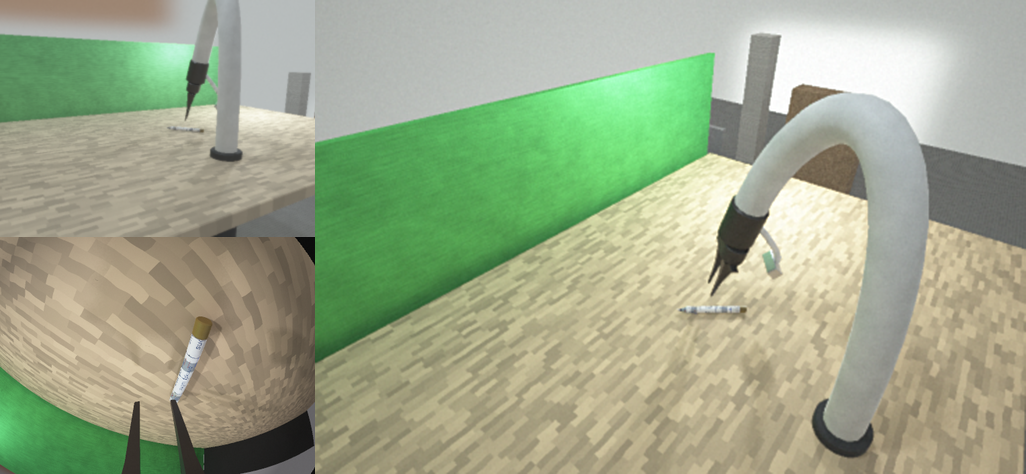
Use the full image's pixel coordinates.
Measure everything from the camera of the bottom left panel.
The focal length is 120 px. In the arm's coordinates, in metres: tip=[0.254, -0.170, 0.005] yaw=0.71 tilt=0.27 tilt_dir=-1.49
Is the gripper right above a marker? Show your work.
Marker: at (192, 355)
Spot straight below the gripper: (157, 372)
Error right in the picture ≈ 0.029 m
Error up in the picture ≈ 0.045 m
Picture right, in the arm's axes = (cos(yaw), sin(yaw)) = (cos(0.71), sin(0.71)) = (0.758, 0.652)
Picture up, in the arm's axes = (-sin(yaw), cos(yaw)) = (-0.652, 0.758)
Move = error right × picture right + error up × picture up = 0.029 × (0.758, 0.652) + 0.045 × (-0.652, 0.758) = (-0.007, 0.053) m
Target = tip + move = (0.254, -0.170) + (-0.007, 0.053) = (0.247, -0.117) m
Distance to move = √((-0.007)² + 0.053²) = 0.053 m
Lined up (within 0.02 m)? 0.053 ≥ 0.02, so no
